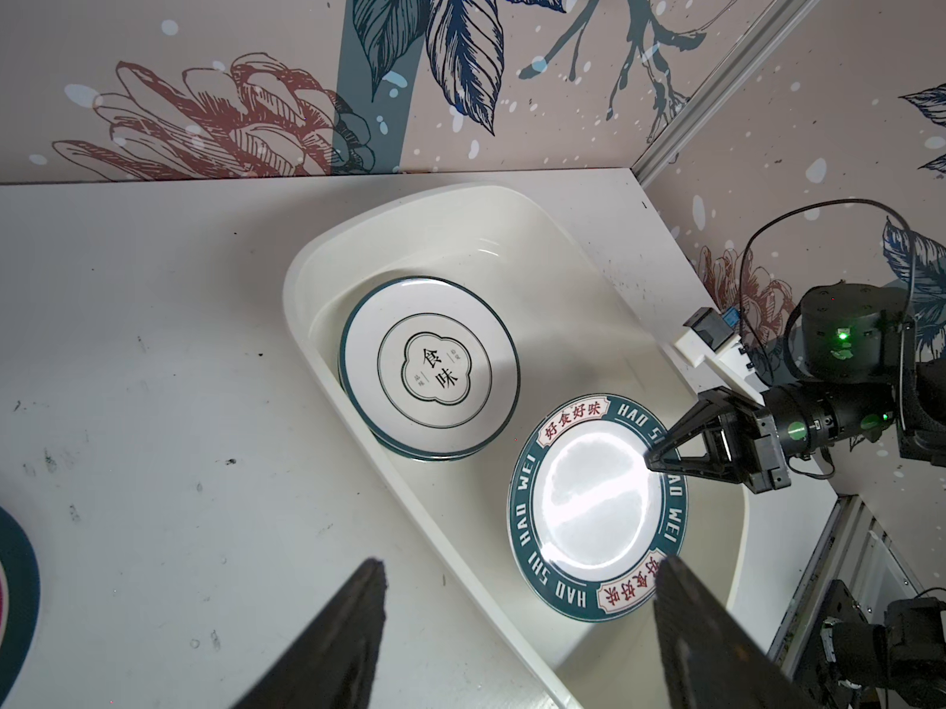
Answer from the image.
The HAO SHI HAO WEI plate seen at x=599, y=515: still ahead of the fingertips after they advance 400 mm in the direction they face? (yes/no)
No
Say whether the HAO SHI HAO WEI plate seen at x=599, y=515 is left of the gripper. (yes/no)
No
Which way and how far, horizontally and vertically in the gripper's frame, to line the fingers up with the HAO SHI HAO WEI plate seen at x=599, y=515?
Right 75 mm, down 202 mm
